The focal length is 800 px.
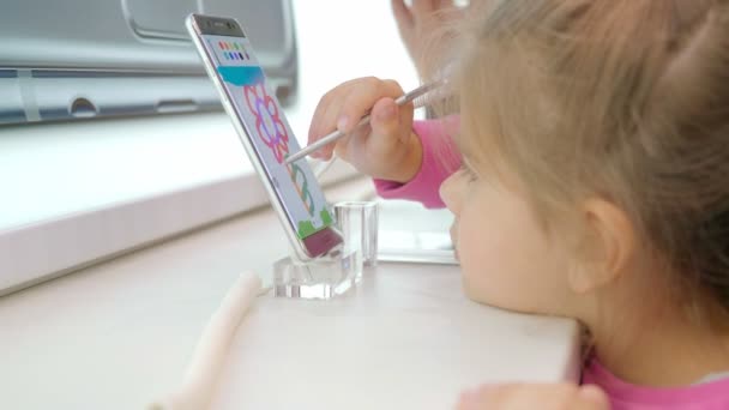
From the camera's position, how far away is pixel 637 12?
16.3 inches

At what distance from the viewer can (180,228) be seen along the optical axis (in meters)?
0.74

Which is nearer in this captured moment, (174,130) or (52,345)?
(52,345)

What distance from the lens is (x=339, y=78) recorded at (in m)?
1.35

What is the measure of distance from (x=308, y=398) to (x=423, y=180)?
446 mm

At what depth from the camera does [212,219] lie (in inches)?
31.8

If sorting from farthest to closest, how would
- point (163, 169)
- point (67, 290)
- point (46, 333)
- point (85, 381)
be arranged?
1. point (163, 169)
2. point (67, 290)
3. point (46, 333)
4. point (85, 381)

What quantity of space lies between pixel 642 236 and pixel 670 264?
0.03 metres

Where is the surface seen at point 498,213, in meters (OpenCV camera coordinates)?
(0.08, 0.01, 0.51)

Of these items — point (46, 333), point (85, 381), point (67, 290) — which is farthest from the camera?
point (67, 290)

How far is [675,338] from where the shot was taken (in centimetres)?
48

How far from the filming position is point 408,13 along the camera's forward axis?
874mm

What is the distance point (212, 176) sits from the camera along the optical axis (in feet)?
2.79

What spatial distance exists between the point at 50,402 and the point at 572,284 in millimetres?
292

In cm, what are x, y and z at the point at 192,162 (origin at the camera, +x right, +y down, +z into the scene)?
(-20, -5, 92)

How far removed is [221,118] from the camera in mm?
1091

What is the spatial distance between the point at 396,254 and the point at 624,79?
291 millimetres

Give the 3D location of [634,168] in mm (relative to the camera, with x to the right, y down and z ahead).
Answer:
(141, -19, 414)

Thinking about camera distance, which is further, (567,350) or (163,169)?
(163,169)

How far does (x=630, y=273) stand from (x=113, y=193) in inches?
18.4

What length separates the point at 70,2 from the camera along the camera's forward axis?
0.76 m

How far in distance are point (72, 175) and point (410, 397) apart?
1.68ft

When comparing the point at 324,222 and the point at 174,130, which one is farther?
the point at 174,130
